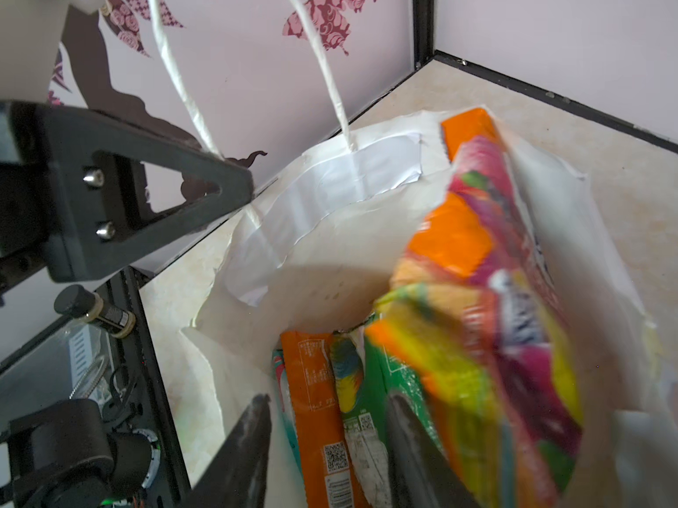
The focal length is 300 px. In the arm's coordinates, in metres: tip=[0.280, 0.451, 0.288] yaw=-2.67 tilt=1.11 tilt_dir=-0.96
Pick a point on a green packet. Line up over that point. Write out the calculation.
Green packet: pixel (364, 398)
Where the gripper would land: (375, 441)
Error right in the picture ≈ -0.003 m
Error up in the picture ≈ 0.022 m
Picture right, in the arm's axes = (cos(yaw), sin(yaw)) = (cos(-2.67), sin(-2.67)) = (-0.891, -0.454)
Picture up, in the arm's axes = (-sin(yaw), cos(yaw)) = (0.454, -0.891)
Move = error right * picture right + error up * picture up = -0.003 * (-0.891, -0.454) + 0.022 * (0.454, -0.891) = (0.013, -0.018) m
Goal = tip + move = (0.280, 0.451) + (0.013, -0.018) = (0.293, 0.433) m
Distance to move = sqrt(0.013^2 + (-0.018)^2) = 0.022 m
Lined up before the move (within 0.02 m)? 0.022 >= 0.02, so no
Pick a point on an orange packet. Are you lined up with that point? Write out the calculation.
Orange packet: pixel (335, 497)
Where the gripper would land: (375, 441)
Error right in the picture ≈ -0.032 m
Error up in the picture ≈ -0.027 m
Picture right, in the arm's axes = (cos(yaw), sin(yaw)) = (cos(-2.67), sin(-2.67)) = (-0.891, -0.454)
Picture up, in the arm's axes = (-sin(yaw), cos(yaw)) = (0.454, -0.891)
Move = error right * picture right + error up * picture up = -0.032 * (-0.891, -0.454) + (-0.027) * (0.454, -0.891) = (0.016, 0.039) m
Goal = tip + move = (0.280, 0.451) + (0.016, 0.039) = (0.296, 0.490) m
Distance to move = sqrt(0.016^2 + 0.039^2) = 0.042 m
Lined up (within 0.02 m)? 0.042 >= 0.02, so no
